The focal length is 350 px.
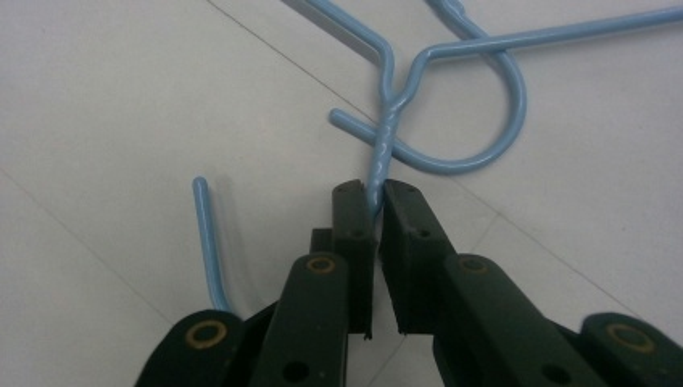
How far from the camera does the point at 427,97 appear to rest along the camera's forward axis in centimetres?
11.8

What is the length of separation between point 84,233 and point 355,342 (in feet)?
0.319

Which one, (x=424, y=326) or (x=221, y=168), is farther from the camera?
(x=221, y=168)

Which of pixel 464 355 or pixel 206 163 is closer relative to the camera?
pixel 464 355

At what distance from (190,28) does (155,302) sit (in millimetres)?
95

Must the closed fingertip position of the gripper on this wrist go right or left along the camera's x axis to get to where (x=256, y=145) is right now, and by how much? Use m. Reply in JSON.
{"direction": "left", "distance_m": 0.037}

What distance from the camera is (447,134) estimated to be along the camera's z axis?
116 mm

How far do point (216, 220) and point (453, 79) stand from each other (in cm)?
9.2

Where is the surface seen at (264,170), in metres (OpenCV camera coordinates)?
(-0.025, -0.008, 0.117)

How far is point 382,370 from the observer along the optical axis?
10.8cm

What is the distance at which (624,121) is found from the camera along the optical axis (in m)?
0.114

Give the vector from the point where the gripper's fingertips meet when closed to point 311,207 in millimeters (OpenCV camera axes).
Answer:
(-18, -2, 3)

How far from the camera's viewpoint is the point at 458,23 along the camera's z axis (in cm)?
12.0

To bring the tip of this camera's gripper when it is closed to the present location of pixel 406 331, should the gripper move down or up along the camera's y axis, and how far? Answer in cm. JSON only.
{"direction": "down", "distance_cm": 2.4}

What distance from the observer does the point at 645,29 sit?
0.386 ft

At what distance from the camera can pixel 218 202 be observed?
11.7cm

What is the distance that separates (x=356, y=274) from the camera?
75mm

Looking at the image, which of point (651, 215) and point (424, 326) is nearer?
point (424, 326)

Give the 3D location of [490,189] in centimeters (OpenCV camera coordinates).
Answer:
(4.9, -0.1, 11.3)

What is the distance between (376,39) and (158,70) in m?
0.077

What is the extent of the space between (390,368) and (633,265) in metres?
0.083

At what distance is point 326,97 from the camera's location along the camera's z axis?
0.120 meters

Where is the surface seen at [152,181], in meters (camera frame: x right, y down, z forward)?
(-0.064, -0.004, 0.118)

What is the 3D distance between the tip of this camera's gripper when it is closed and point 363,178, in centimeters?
1.2

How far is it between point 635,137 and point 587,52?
0.033 m
